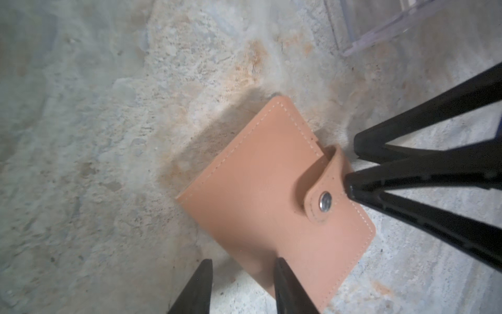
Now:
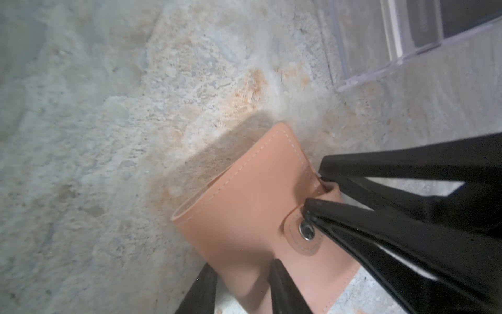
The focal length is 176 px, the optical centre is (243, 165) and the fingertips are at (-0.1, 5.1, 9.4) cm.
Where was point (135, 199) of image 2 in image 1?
[148, 174]
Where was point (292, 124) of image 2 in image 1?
[296, 94]
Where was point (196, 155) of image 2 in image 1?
[201, 130]
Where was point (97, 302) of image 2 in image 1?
[122, 266]
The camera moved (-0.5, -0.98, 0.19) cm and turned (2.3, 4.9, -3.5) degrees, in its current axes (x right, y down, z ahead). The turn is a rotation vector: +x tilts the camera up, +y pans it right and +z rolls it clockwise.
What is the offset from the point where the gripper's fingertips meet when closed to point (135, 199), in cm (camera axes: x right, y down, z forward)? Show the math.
In image 1: (148, 174)
Lens distortion: small
Without the rotation = (148, 174) rotated by (-2.3, -4.9, 3.5) degrees = (127, 175)
Disparity in y = 175 - 199 = -24 px
Pixels from centre = 175 - 165 = 10 px
Depth = (focal length * move down - pixels from centre * move ahead) / disparity = (176 * (-0.98) - 10 * 0.19) / (-24) = (-172.48 - 1.9) / (-24) = -174.38 / (-24) = 7.3 cm
Right of the camera = (x - centre x) * depth / focal length = (135 - 243) * 7.3 / 176 = -4.5 cm
Down from the camera = (y - centre y) * depth / focal length = (199 - 165) * 7.3 / 176 = 1.4 cm
Offset = (right, down, depth) - fingertips = (-4.5, 1.4, 7.3) - (-0.1, 5.1, 9.4) = (-4.4, -3.7, -2.1) cm
Between the fingers? no
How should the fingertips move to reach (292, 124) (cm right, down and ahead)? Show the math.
In image 1: (296, 94)
Lens distortion: small, but non-square pixels can throw off triangulation
Depth: about 10.4 cm
Right of the camera = (x - centre x) * depth / focal length = (292 - 243) * 10.4 / 176 = 2.9 cm
Down from the camera = (y - centre y) * depth / focal length = (124 - 165) * 10.4 / 176 = -2.4 cm
Offset = (right, down, depth) - fingertips = (2.9, -2.4, 10.4) - (-0.1, 5.1, 9.4) = (3.0, -7.5, 1.0) cm
Between the fingers? no
